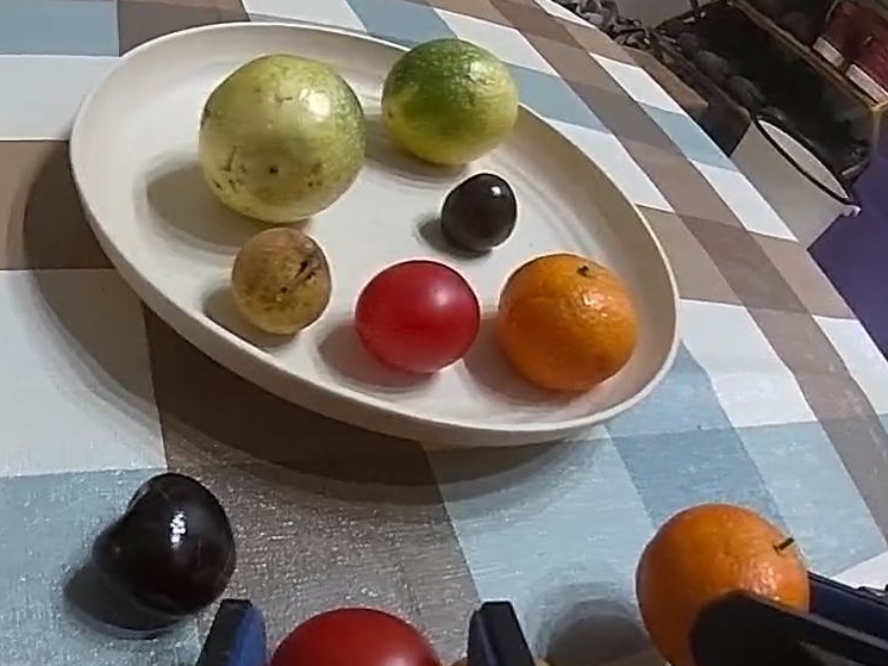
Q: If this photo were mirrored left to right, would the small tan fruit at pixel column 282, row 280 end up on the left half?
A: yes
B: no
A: B: no
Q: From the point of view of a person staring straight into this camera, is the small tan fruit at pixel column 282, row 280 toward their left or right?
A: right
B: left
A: A: right
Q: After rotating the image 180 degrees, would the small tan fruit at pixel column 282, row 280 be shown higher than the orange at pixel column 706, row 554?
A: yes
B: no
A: B: no
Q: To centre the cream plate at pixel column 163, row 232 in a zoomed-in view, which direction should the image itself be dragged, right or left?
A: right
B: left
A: A: right
